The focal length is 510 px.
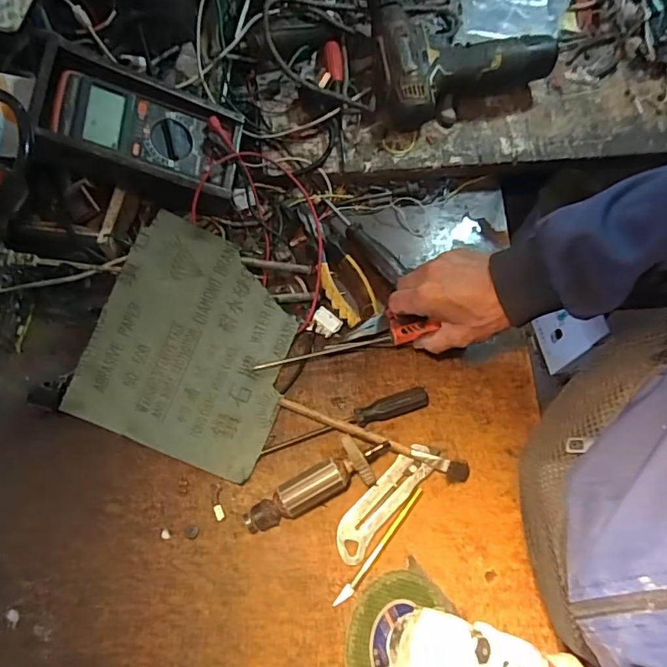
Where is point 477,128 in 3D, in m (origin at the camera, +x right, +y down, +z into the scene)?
(0.166, -0.238, 0.624)

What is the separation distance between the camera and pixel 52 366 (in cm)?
51.1

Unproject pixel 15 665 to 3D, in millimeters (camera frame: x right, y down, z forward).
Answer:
(-275, 288, 407)

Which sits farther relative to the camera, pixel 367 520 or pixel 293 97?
pixel 293 97

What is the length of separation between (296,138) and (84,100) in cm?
22.7

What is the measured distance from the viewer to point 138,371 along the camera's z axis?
50.4 cm

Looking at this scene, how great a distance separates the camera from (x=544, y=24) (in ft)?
2.11

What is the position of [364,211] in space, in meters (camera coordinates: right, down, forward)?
(0.035, -0.142, 0.609)

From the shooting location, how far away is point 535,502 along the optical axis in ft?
1.22

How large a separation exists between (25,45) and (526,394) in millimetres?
633

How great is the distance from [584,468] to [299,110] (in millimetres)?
501

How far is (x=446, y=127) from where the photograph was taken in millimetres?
620

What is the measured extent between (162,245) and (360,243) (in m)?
0.22

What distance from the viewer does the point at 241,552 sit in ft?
1.51

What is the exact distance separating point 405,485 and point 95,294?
15.03 inches

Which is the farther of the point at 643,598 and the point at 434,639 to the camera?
the point at 434,639

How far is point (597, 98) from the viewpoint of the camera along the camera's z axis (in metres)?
0.65

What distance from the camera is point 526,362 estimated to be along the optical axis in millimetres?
557

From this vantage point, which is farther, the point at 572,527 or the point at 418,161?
the point at 418,161

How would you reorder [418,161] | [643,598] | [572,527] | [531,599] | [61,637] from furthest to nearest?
[418,161], [531,599], [61,637], [572,527], [643,598]

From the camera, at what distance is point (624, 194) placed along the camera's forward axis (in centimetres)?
42.4

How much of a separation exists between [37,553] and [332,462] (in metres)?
0.29

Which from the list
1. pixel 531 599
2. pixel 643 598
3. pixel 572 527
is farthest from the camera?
pixel 531 599
